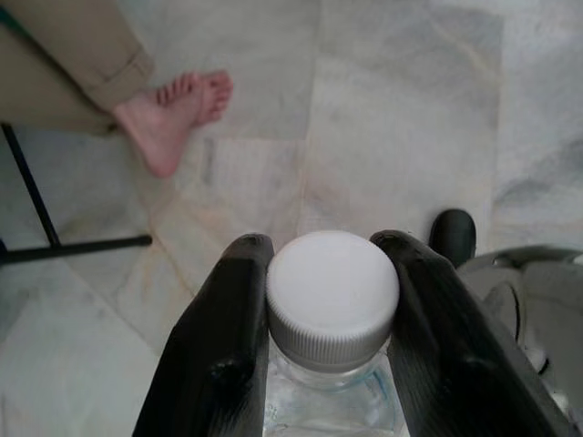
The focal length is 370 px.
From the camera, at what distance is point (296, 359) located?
0.254 ft

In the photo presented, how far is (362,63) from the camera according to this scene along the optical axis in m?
0.676

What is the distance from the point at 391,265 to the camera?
0.081 metres

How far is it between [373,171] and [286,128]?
0.591 feet

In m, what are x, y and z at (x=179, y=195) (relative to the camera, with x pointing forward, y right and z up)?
(0.738, -0.224, 0.044)

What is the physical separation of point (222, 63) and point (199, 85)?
7.9cm

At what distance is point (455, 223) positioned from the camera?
594mm

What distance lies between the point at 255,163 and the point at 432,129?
0.321 m

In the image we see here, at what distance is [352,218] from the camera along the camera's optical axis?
2.117ft

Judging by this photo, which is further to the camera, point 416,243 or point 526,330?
point 526,330

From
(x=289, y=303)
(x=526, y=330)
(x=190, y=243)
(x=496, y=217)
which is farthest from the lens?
(x=190, y=243)

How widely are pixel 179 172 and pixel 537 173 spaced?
25.24 inches

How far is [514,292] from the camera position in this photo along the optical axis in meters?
0.305

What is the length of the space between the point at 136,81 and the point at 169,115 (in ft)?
0.317

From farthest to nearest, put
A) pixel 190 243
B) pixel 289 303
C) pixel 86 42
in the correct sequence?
pixel 190 243, pixel 86 42, pixel 289 303

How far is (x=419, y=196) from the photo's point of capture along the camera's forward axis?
2.056ft

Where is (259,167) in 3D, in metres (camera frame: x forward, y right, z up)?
(0.697, -0.063, 0.094)

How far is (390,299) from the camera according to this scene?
7.5 cm

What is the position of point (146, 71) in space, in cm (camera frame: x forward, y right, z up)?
(52.5, -20.8, 20.7)

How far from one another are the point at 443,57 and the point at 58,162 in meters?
0.853

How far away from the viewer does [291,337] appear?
7.4 centimetres

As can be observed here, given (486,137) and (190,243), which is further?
(190,243)

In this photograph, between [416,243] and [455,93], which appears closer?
[416,243]
